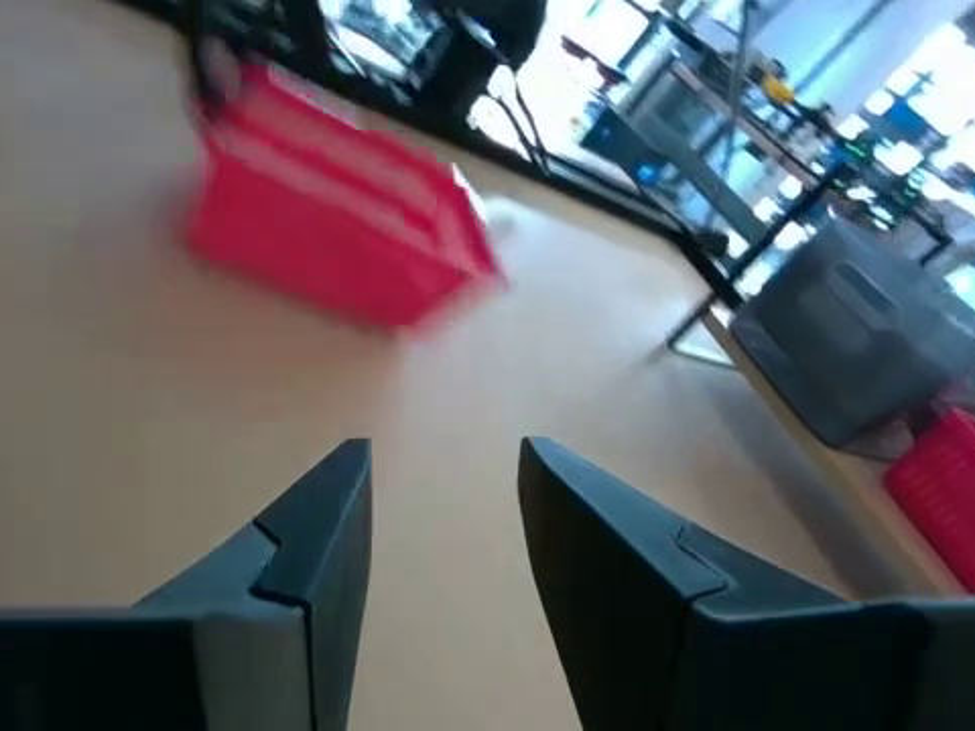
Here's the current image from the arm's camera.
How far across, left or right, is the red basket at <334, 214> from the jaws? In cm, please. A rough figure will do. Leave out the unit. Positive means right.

-4

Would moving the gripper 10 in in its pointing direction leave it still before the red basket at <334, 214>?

no

